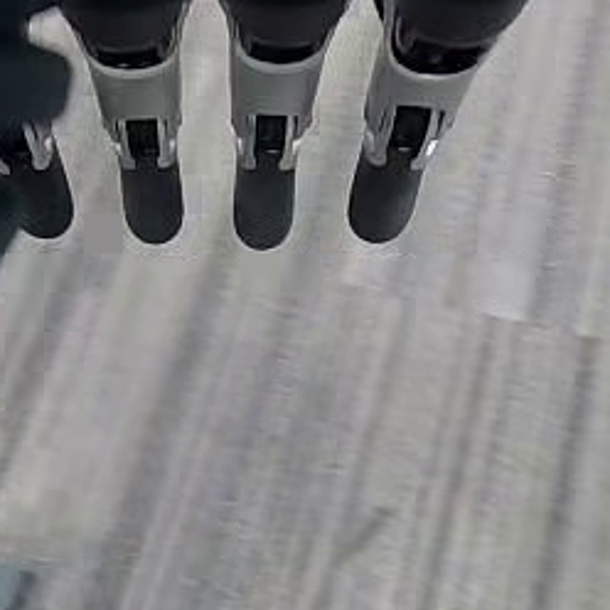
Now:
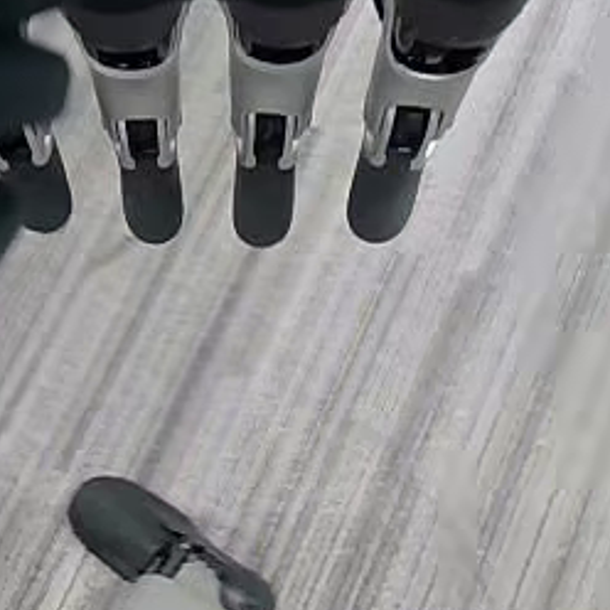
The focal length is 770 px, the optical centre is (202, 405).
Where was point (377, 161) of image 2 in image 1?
on the gripper
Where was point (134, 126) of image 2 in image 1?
on the gripper
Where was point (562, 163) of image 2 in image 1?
out of view
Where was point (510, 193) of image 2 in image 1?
out of view
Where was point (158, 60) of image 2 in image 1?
on the gripper
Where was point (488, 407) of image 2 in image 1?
out of view
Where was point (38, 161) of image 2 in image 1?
on the gripper
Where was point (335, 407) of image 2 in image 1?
out of view
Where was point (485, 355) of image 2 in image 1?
out of view
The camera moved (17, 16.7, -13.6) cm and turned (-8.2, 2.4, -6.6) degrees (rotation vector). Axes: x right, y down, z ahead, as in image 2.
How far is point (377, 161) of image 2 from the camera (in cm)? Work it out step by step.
In image 1: it moves with the camera, so can't triangulate
Depth: about 16.2 cm
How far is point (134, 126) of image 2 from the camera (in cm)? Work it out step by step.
In image 1: it moves with the camera, so can't triangulate
Depth: about 15.0 cm
